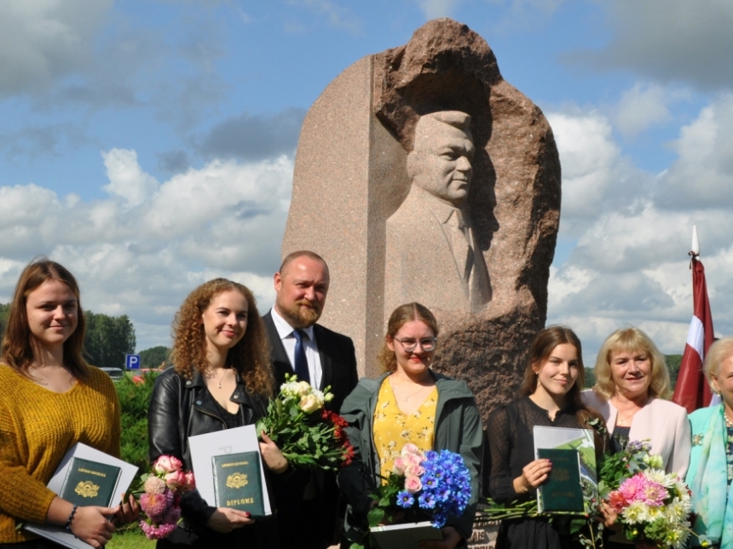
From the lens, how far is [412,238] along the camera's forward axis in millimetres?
5811

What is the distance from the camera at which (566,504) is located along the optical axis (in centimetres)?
399

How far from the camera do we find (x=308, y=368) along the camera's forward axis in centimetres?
439

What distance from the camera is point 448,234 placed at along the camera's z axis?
5.91m

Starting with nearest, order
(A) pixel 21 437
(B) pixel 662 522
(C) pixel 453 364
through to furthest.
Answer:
(A) pixel 21 437 < (B) pixel 662 522 < (C) pixel 453 364

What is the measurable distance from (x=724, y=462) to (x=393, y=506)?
1.50 metres

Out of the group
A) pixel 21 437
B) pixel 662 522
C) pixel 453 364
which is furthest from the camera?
pixel 453 364

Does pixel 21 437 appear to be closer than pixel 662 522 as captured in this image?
Yes

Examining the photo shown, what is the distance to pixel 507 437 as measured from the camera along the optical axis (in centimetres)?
431

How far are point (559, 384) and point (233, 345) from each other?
4.57 feet

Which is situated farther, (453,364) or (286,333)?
(453,364)

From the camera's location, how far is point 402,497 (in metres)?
3.68

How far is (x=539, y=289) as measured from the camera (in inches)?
253

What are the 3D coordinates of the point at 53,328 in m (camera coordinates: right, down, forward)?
(-1.05, 0.18, 3.44)

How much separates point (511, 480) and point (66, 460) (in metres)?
1.82

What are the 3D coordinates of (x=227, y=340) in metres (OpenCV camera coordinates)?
(-0.50, 0.24, 3.72)

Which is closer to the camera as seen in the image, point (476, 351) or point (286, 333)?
point (286, 333)

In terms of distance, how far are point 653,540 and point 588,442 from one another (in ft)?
1.46

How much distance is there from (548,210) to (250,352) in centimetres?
314

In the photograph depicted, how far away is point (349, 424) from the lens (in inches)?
159

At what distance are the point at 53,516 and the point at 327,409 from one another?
1.13 metres

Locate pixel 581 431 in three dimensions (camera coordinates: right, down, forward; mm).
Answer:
(850, 625, 4145)

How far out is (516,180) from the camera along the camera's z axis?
6.36m
